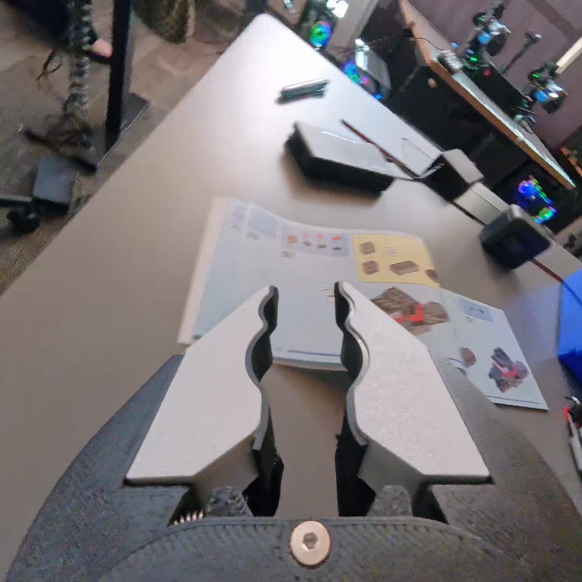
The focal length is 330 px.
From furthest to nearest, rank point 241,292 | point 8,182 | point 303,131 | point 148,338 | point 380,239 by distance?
point 8,182, point 303,131, point 380,239, point 241,292, point 148,338

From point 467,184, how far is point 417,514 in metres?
0.563

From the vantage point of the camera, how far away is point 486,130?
2821mm

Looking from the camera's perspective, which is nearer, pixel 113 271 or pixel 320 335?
pixel 113 271

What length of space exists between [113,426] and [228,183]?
23.3 cm

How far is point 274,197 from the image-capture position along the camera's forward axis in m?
0.294

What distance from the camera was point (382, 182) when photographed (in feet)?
1.278

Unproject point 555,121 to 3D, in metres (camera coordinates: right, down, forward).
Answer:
(2.723, -1.711, 3.389)

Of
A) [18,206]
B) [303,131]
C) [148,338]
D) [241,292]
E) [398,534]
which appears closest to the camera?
[398,534]

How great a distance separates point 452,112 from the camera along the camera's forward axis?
7.425ft

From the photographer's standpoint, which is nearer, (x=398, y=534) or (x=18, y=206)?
(x=398, y=534)

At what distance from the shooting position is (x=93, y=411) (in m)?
0.143

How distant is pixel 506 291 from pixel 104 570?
507 millimetres

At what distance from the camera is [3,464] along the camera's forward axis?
0.395ft

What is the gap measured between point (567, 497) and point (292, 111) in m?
0.428

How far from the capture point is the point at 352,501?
169 mm

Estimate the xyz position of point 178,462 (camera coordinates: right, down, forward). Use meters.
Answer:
(-0.023, 0.035, 0.064)

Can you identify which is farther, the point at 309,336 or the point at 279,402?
the point at 309,336

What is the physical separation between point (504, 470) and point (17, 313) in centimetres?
19.0

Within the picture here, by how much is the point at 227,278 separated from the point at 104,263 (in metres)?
0.069

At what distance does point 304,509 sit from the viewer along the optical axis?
0.157 meters

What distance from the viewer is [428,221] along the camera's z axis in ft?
1.413

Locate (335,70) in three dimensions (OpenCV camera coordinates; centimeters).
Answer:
(7.3, -34.9, 56.1)
